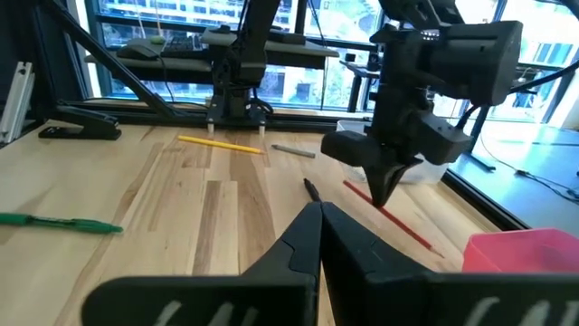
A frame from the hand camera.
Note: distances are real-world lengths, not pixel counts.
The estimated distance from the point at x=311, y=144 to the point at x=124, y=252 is 16 inches.
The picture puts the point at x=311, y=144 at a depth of 24 inches.
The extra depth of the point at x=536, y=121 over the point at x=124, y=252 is 158 inches.
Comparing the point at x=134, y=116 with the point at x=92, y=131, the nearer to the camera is the point at x=92, y=131.
